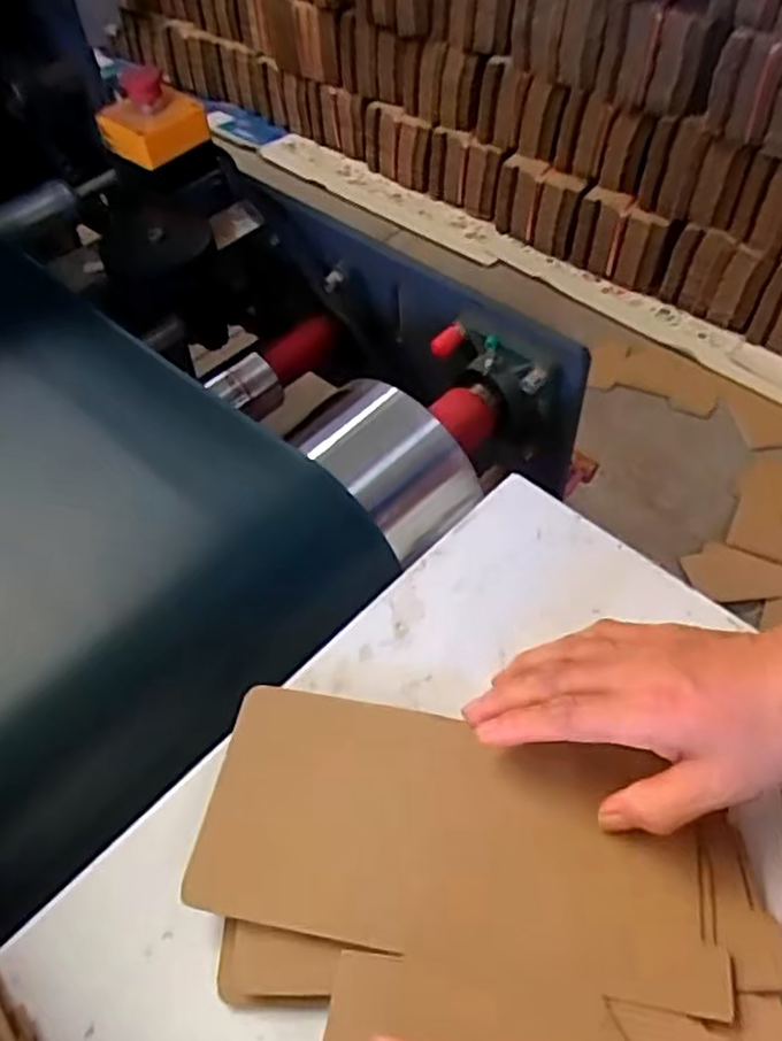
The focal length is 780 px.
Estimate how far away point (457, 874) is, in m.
0.374
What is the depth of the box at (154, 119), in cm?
68.6
